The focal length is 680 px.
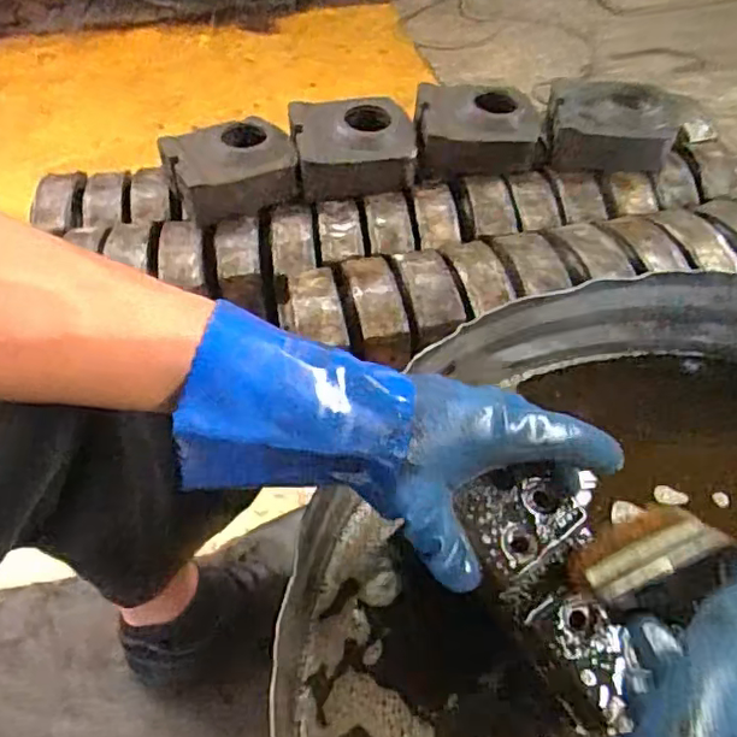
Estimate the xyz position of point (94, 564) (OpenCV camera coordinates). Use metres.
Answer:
(-0.229, 0.163, 0.570)

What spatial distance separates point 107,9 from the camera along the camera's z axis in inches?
89.17

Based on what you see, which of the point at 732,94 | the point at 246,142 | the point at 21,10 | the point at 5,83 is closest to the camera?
the point at 246,142

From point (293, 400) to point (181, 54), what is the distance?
6.256ft

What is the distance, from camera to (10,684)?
76.3 cm

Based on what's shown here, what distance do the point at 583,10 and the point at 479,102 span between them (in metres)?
1.38

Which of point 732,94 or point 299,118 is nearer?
point 299,118

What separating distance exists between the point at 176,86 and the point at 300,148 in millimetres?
885

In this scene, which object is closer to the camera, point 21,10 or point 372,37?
point 372,37

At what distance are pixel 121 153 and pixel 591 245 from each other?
120.5 cm

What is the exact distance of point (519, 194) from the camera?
106.2 cm

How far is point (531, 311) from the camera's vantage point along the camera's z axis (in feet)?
1.81

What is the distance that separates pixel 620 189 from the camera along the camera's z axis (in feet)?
3.55

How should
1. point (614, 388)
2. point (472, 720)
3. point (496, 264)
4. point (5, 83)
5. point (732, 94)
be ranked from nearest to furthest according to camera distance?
point (472, 720)
point (614, 388)
point (496, 264)
point (732, 94)
point (5, 83)

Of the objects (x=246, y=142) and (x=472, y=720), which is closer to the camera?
(x=472, y=720)

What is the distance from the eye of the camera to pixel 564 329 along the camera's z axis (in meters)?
0.59

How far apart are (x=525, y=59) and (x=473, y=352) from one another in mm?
1617

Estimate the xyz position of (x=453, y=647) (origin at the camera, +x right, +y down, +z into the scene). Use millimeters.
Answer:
(57, 186, 457)

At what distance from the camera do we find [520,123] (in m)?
1.07

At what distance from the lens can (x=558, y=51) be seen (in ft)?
6.18

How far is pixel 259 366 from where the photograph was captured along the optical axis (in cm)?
35.2

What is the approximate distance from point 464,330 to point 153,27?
2.00m

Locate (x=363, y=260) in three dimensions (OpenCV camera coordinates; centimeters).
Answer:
(-0.8, -15.5, 98.1)
